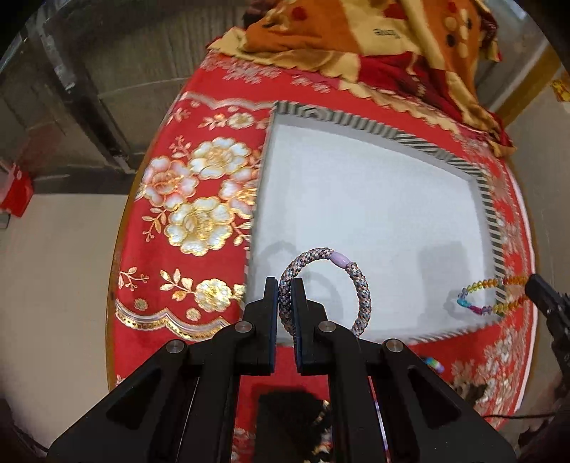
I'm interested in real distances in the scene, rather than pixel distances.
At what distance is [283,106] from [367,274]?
0.19m

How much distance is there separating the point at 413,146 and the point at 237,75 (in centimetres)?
27.2

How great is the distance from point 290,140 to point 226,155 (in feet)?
0.24

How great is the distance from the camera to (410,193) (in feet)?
0.75

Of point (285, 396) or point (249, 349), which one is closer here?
point (249, 349)

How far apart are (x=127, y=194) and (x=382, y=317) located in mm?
1337

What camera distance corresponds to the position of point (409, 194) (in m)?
0.23

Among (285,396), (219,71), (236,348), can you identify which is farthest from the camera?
(219,71)

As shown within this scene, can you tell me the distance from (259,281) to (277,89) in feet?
0.85

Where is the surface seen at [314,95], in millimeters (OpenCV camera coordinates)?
(46, -196, 269)

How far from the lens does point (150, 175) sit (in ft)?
0.61

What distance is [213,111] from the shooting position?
0.24 metres

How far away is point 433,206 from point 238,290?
248 mm

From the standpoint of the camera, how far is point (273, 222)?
19.8 cm

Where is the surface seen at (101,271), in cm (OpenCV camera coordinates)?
(-99.2, 21.0, 89.3)

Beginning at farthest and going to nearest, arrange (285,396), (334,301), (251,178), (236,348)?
(251,178), (334,301), (285,396), (236,348)

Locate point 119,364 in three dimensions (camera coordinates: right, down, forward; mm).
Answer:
(-149, 120, 132)

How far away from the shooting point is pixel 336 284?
0.616 ft

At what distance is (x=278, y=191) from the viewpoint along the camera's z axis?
0.21 metres

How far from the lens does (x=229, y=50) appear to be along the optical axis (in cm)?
28.0

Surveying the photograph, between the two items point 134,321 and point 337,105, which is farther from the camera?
point 337,105

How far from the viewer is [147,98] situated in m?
0.62
